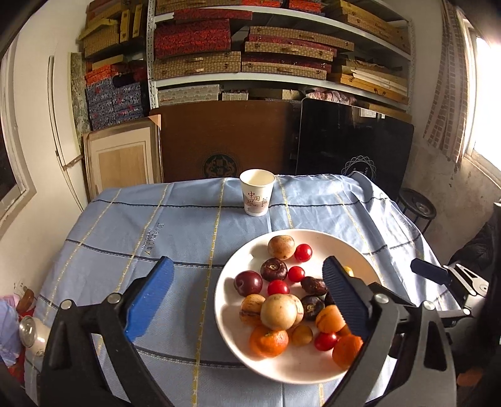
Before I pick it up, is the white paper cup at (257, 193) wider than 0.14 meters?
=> Nope.
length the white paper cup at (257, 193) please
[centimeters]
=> About 10.5 centimeters.
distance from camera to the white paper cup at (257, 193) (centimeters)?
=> About 37.9 centimeters.
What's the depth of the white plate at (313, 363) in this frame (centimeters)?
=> About 17.3 centimeters.
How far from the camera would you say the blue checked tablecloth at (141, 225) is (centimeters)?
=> About 38.3 centimeters.
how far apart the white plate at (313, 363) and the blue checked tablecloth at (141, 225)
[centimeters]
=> About 41.4 centimeters.
